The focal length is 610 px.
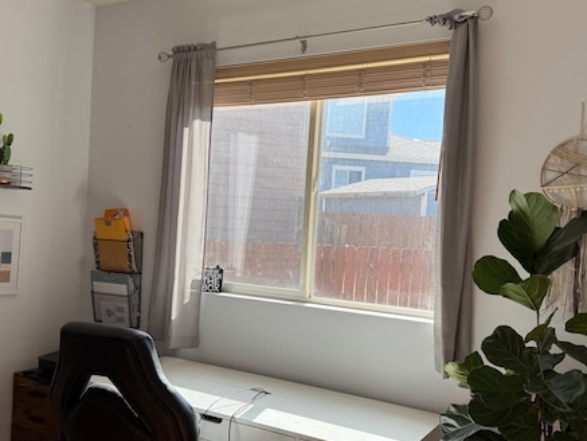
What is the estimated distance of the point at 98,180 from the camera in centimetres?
350

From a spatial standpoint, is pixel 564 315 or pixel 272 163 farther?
pixel 272 163

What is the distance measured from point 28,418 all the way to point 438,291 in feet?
7.11

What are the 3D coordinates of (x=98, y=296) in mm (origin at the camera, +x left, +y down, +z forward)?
(1087, 424, 3343)

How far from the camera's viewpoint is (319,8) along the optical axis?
2849 millimetres

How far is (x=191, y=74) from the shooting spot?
310 cm

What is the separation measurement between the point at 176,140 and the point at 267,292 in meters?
0.90

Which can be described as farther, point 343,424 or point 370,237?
point 370,237

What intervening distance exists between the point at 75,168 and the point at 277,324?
1545mm

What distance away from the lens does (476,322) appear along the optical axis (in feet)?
8.00

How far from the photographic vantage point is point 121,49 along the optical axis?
346 cm

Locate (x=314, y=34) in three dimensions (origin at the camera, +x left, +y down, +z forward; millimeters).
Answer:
(-97, -851, 2837)

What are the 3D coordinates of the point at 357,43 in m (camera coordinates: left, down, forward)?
(-0.28, -0.78, 2.74)

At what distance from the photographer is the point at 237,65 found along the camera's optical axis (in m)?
3.07

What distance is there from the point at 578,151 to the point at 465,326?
0.77 metres

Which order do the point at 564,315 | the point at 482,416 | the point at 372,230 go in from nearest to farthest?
1. the point at 482,416
2. the point at 564,315
3. the point at 372,230

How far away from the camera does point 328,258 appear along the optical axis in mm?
2852

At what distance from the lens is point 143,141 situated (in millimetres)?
3356

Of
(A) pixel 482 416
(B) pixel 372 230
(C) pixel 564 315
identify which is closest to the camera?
(A) pixel 482 416

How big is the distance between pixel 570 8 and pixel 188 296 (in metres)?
2.05

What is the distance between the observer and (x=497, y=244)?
7.88ft

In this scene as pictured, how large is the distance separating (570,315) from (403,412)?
2.42 ft

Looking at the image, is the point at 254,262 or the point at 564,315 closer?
the point at 564,315
